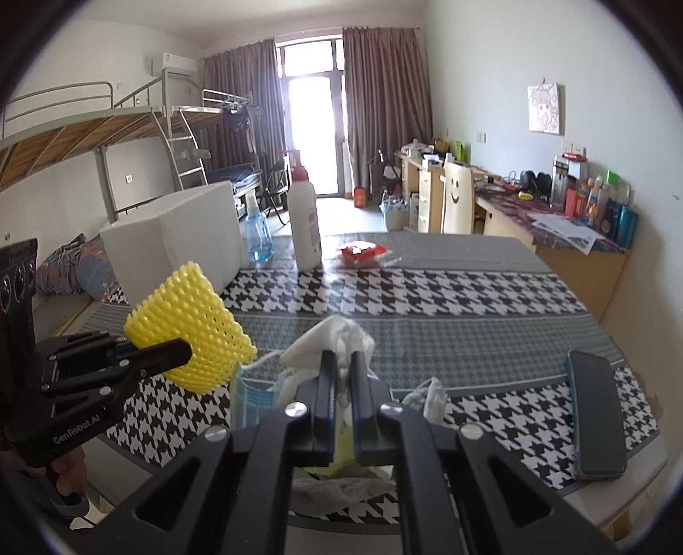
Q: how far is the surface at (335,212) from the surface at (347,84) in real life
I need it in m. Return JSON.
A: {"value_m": 1.9}
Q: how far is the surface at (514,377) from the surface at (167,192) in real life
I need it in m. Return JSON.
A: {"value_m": 3.6}
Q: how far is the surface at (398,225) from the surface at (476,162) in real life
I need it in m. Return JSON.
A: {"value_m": 1.0}
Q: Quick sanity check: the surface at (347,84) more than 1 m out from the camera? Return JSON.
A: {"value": true}
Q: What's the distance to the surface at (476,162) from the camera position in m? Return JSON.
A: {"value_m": 1.9}
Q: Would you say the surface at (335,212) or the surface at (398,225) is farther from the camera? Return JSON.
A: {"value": "surface at (335,212)"}
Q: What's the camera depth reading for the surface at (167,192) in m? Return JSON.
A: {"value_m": 2.6}
